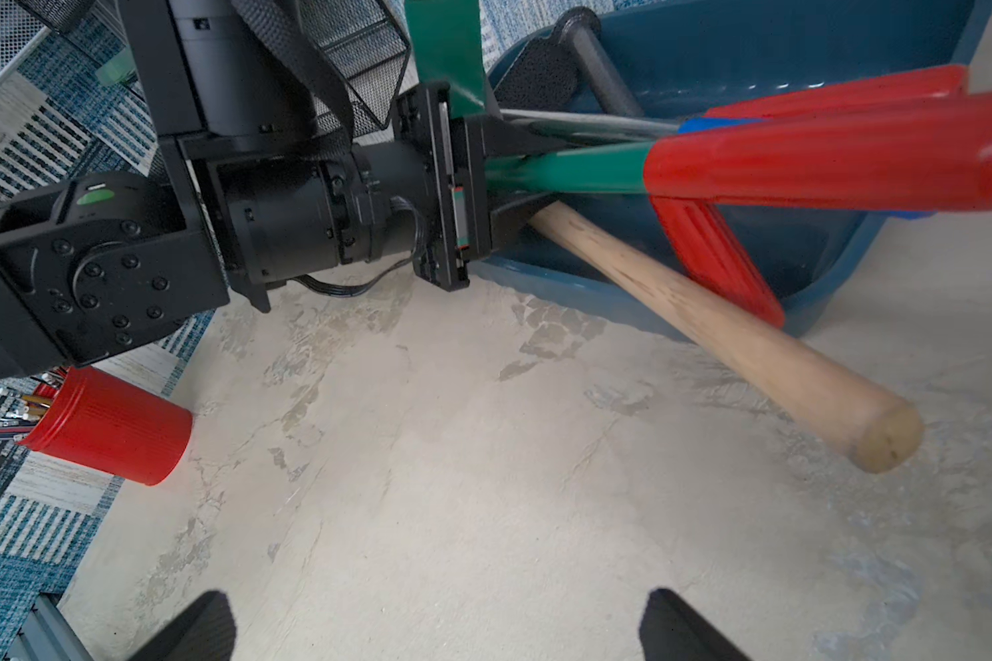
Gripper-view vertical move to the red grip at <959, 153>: up
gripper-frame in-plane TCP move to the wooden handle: right 0.129 m; up 0.014 m
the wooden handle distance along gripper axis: 0.059 m
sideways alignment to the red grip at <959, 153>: right 0.129 m
